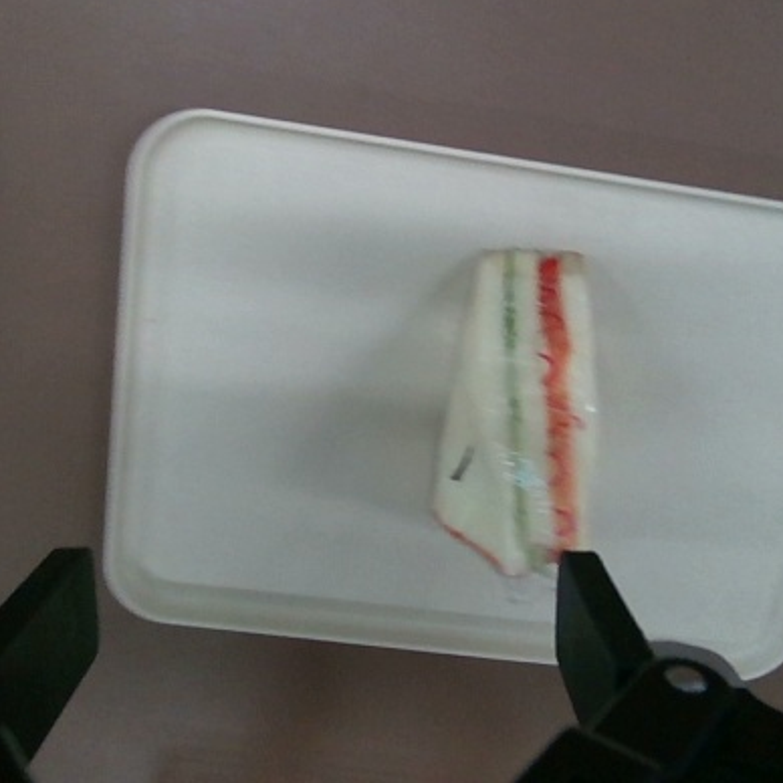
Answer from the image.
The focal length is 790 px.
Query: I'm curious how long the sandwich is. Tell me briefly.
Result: Around 14.2 centimetres long.
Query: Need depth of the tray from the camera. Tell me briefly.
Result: Around 38.1 centimetres.
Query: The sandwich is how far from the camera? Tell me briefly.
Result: 31.2 centimetres from the camera.
